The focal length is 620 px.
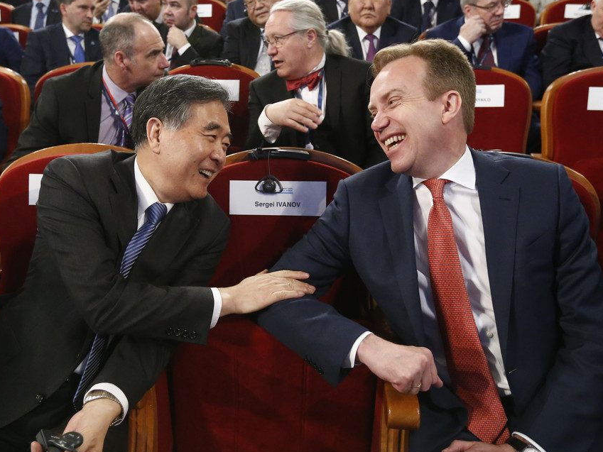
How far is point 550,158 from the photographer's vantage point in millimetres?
2658

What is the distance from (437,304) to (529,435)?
330 millimetres

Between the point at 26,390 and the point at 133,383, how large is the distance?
0.29 metres

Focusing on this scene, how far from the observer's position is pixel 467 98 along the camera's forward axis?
152 cm

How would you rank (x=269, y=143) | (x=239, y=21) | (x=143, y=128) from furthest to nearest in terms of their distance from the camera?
(x=239, y=21) → (x=269, y=143) → (x=143, y=128)

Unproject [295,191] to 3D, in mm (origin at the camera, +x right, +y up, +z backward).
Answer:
(-18, 96, -1726)

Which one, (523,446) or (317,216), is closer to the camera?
(523,446)

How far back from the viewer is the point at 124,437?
138 cm

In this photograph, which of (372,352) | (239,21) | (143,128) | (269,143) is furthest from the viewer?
(239,21)

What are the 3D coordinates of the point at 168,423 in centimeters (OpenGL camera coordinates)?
(-33, -50, -157)

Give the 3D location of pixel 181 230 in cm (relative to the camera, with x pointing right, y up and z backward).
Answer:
(-29, -1, -152)

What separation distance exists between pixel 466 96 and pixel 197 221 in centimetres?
73

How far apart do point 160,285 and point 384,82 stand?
735 mm

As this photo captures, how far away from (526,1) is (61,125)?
434cm

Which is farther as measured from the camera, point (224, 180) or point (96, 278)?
point (224, 180)

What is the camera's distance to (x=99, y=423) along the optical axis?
1251 millimetres

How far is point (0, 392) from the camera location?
1436 millimetres

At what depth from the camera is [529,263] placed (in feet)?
4.56

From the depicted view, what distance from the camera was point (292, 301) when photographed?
142cm

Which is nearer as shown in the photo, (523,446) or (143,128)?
(523,446)

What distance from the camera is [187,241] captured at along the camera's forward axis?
1.53 m

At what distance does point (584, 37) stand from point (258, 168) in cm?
290

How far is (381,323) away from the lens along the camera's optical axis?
1.61m
